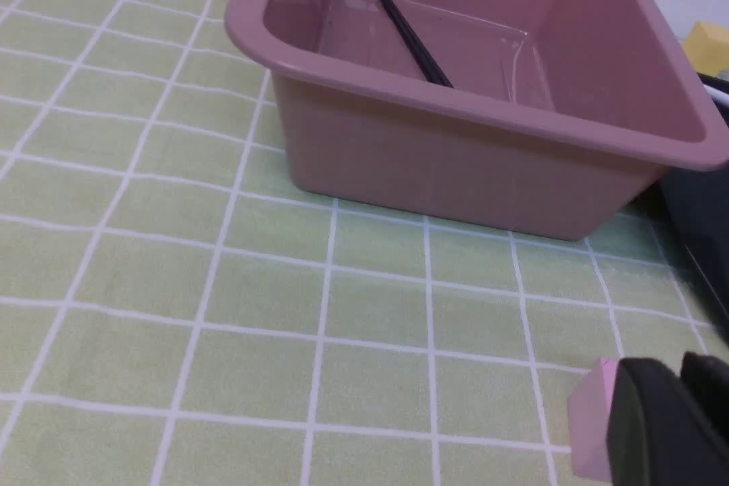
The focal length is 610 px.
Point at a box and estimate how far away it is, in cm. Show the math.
Location: (457, 149)
Opposite edges: (281, 120), (723, 120)
Size in the image = 723 − 281 = 442 px
Physical size ≈ 20.9 cm
Depth = focal length × physical size ÷ size in the image = 610 × 20.9 ÷ 442 = 28.8 cm
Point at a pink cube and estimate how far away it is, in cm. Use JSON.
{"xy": [590, 419], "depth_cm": 24.7}
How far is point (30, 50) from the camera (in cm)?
33.5
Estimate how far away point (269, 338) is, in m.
0.251
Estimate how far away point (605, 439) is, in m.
0.234
